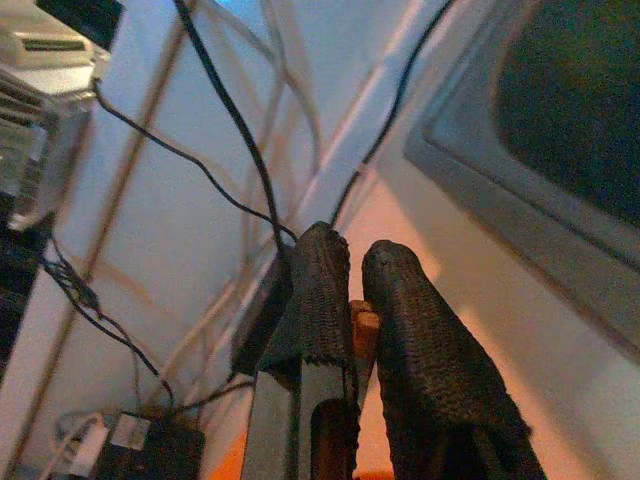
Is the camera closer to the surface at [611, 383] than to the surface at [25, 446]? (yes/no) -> Yes.
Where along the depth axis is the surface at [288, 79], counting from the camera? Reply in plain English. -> It's roughly 0.332 meters from the lens.
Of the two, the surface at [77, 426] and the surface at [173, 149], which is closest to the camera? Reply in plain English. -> The nearer one is the surface at [173, 149].
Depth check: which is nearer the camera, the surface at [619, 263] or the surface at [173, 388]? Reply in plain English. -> Pretty sure it's the surface at [619, 263].
